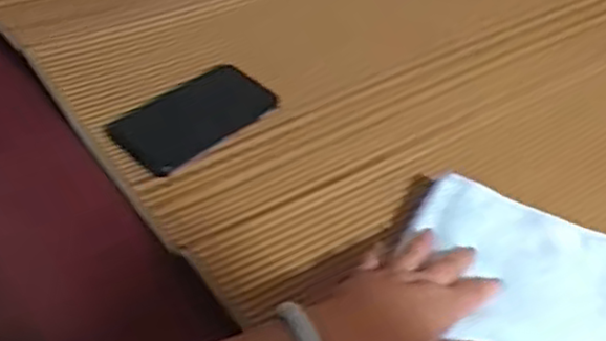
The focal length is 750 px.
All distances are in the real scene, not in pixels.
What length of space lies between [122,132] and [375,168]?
24.2 cm

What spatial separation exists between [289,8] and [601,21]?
1.261ft

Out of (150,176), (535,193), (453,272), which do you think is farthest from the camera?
(535,193)

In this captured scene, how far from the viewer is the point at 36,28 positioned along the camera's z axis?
78.2cm

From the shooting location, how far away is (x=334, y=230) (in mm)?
667

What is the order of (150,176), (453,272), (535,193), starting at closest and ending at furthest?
(453,272) < (150,176) < (535,193)

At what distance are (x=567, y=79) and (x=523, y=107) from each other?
0.083 m

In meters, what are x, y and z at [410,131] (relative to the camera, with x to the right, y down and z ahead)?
(0.107, -0.039, 0.762)

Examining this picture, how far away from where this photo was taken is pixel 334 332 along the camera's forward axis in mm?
499

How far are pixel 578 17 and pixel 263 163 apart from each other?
479 mm

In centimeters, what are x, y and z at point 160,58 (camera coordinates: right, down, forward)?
(-15.2, -12.0, 80.1)

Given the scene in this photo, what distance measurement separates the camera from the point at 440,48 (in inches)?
33.74

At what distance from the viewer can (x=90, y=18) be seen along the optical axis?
2.642 feet

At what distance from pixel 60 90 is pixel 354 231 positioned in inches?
12.69

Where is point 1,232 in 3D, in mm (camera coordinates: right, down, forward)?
(-402, 82, 987)

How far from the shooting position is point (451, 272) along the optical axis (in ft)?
1.907

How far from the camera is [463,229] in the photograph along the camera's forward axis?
0.640 m

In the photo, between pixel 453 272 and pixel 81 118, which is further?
pixel 81 118

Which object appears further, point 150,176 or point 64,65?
point 64,65

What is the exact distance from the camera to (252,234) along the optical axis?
0.649 m

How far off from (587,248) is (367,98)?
0.863 feet

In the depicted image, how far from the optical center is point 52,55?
2.502 feet

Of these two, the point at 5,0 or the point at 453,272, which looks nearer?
the point at 453,272
